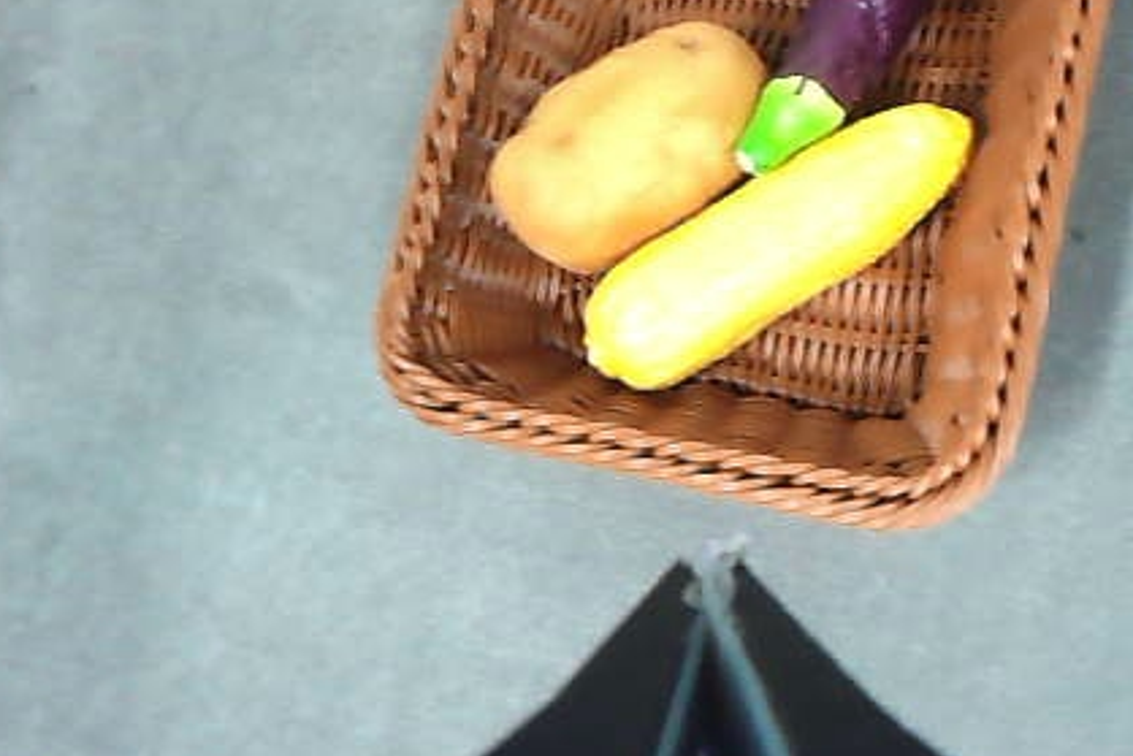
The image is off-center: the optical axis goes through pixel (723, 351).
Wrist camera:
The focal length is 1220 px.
pos of the potato relative to cam, x right, y down, z forward, in cm
=> -2.8, -6.0, 35.2
I need the 3D location of the yellow-orange vegetable in the camera's coordinate frame (x right, y down, z forward). What is it in cm?
=> 1.5, -3.2, 35.7
